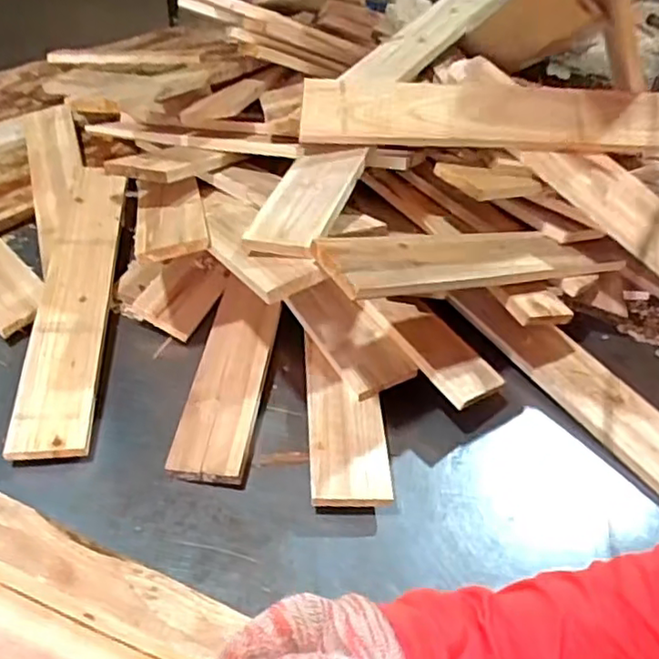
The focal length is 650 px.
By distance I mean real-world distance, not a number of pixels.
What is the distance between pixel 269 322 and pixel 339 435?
0.173 m

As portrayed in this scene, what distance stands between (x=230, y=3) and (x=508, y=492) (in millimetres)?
772

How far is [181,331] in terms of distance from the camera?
2.650ft

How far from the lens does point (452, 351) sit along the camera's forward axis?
2.477ft

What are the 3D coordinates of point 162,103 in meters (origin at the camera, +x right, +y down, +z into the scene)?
(-0.234, -0.317, 0.910)

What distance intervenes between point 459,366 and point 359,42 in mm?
578

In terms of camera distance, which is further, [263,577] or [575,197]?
[575,197]

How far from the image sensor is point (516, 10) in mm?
712

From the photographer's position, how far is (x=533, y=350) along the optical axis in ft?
2.603

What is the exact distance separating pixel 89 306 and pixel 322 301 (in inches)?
11.14

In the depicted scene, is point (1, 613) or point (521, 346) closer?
point (1, 613)

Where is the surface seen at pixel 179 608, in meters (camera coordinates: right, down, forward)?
(-0.128, 0.238, 0.554)

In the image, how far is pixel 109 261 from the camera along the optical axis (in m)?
0.871

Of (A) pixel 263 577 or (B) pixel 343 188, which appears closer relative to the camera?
(A) pixel 263 577

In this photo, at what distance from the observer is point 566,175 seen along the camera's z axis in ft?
2.488

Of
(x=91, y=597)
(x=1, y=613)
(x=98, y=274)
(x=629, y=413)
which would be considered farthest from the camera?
(x=98, y=274)

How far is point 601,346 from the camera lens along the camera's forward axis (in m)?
0.850

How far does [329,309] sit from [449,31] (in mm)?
479

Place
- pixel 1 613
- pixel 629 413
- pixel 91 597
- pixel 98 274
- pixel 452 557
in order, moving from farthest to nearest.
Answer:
1. pixel 98 274
2. pixel 629 413
3. pixel 452 557
4. pixel 91 597
5. pixel 1 613

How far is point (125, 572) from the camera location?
0.578 m

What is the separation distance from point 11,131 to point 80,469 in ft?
2.446

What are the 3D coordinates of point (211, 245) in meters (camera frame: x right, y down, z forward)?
(-0.126, -0.090, 0.696)

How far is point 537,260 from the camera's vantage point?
746 millimetres
